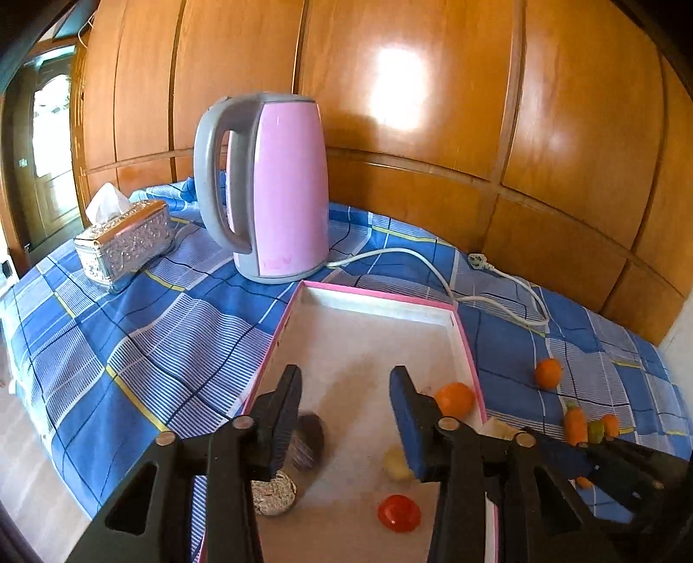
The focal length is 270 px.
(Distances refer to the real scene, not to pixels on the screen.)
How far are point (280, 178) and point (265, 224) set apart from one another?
58 millimetres

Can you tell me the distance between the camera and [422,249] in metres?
0.455

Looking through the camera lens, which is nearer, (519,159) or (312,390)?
(312,390)

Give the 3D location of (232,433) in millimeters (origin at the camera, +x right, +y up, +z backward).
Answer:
(-34, -40, -69)

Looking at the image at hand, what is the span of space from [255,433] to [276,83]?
0.563 m

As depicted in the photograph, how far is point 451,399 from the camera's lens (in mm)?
198

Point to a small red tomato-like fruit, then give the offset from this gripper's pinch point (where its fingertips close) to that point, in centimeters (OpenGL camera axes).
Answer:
(399, 513), offset (3.5, -9.9, 0.4)

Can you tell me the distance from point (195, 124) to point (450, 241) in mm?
638

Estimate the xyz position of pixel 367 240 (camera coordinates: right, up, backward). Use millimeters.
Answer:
(41, 110, -468)

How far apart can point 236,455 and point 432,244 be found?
1.498ft

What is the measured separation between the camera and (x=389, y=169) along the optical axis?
0.428 meters

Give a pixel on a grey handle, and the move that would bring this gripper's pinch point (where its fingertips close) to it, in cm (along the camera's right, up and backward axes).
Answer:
[207,169], offset (-12.9, 15.9, -7.5)

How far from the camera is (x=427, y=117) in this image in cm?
35.2

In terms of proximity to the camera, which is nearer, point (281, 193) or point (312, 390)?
point (312, 390)

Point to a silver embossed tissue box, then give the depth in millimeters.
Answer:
(126, 238), 299 millimeters

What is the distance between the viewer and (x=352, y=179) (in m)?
0.457

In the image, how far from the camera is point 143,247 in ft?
1.120

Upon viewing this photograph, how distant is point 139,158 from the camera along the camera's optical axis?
548 millimetres

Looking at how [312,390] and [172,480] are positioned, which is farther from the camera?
[312,390]

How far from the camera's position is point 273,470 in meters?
0.065
